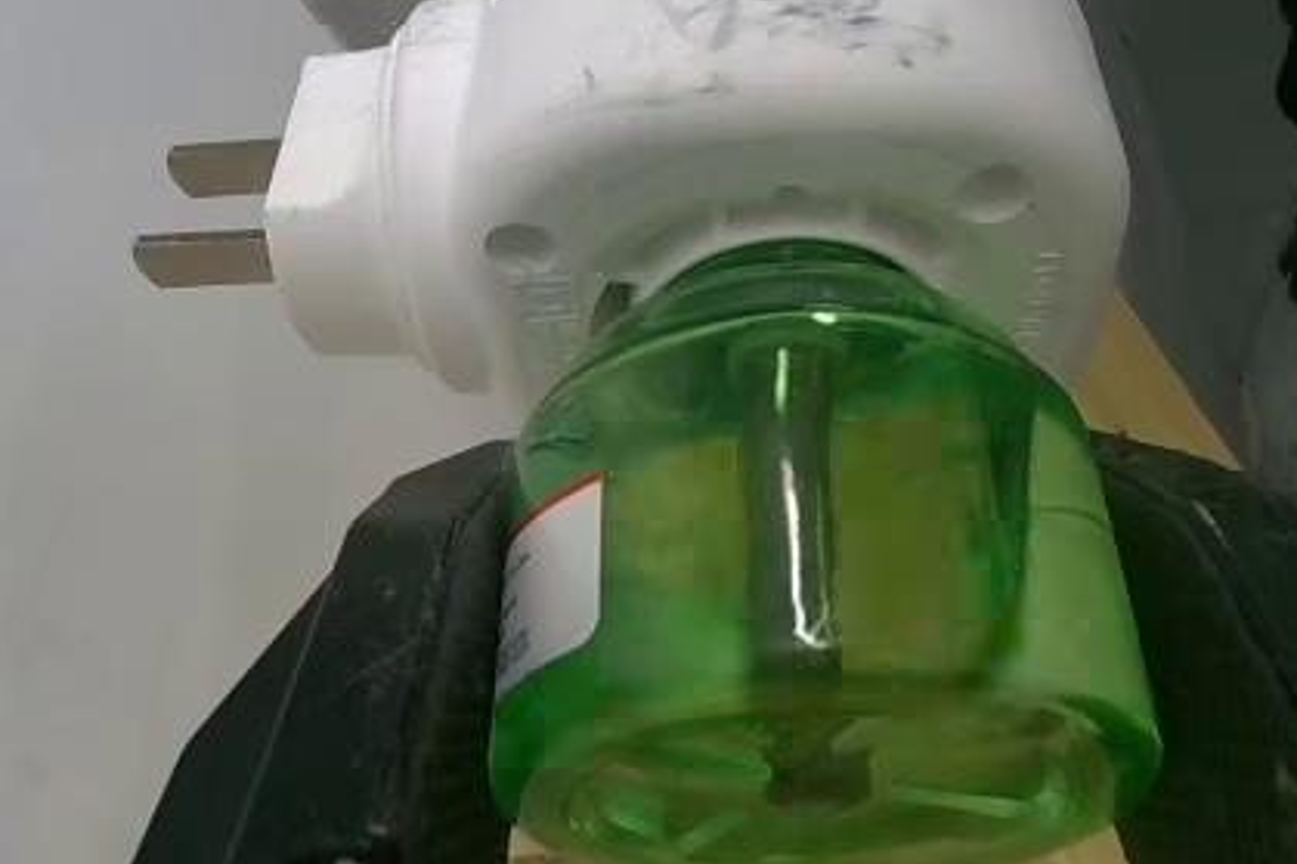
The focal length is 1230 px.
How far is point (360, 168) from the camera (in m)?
0.098
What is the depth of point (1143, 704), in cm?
6.8
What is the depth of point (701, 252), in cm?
8.5
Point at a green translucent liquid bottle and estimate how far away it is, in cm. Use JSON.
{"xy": [821, 648], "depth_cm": 6.1}
